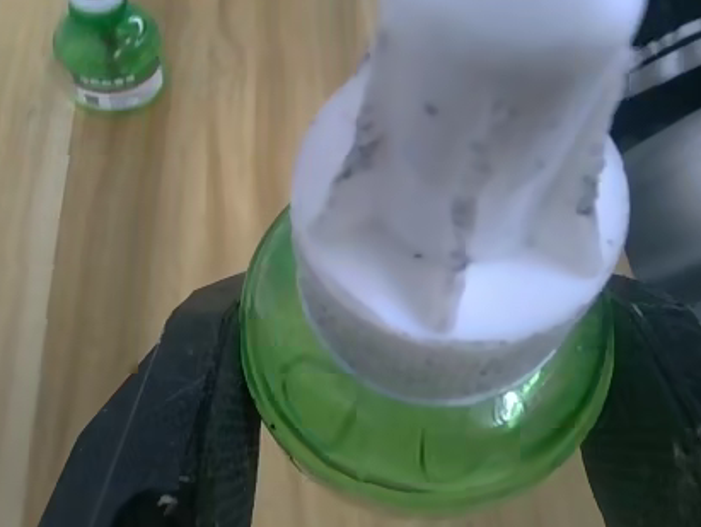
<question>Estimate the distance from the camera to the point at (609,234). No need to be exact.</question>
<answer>~6 centimeters</answer>
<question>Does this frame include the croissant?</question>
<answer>no</answer>
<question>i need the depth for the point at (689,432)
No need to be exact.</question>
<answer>~6 centimeters</answer>
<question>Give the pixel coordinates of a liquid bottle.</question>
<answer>(110,41)</answer>
